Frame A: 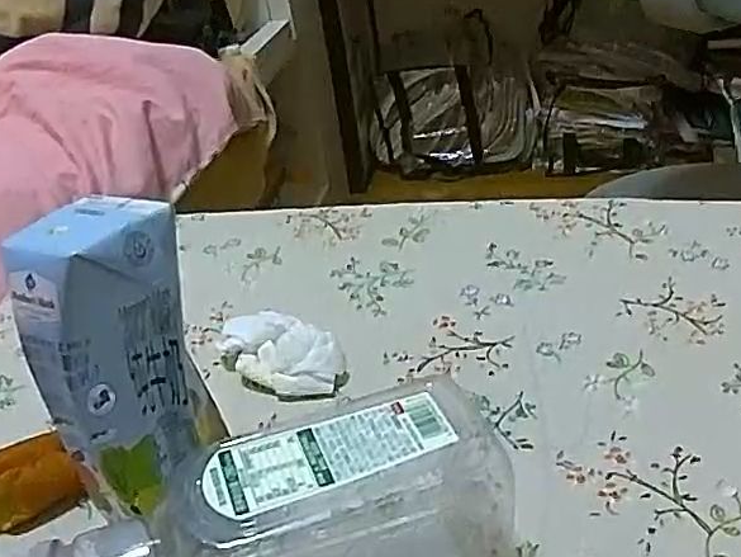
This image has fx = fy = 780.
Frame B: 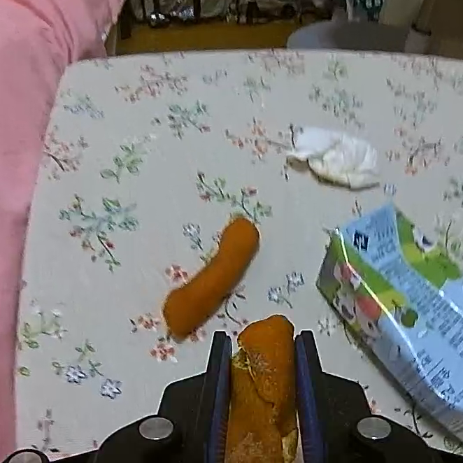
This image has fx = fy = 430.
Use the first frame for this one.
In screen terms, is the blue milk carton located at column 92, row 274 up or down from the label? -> up
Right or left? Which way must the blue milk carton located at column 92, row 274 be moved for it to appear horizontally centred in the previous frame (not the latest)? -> right
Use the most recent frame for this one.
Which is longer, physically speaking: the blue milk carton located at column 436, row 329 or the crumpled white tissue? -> the blue milk carton
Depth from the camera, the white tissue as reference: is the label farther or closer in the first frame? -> closer
